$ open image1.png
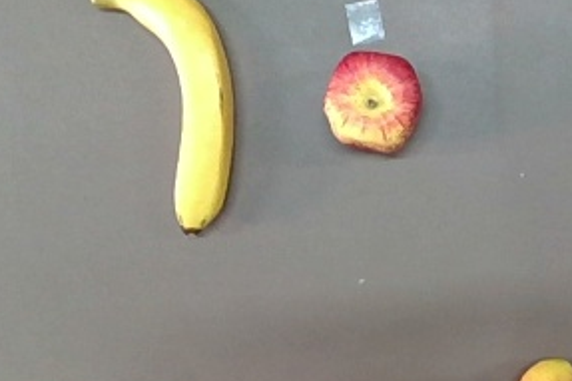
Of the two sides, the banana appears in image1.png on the left.
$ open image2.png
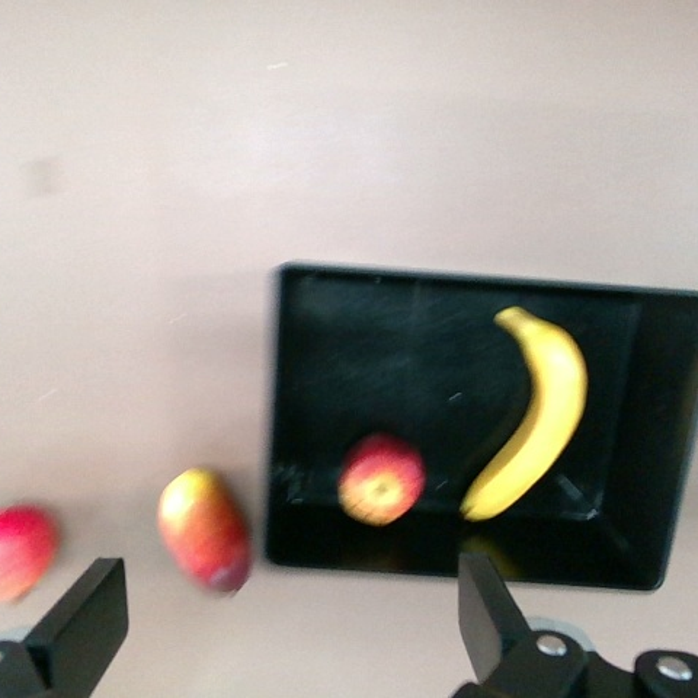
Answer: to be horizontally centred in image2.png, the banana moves left.
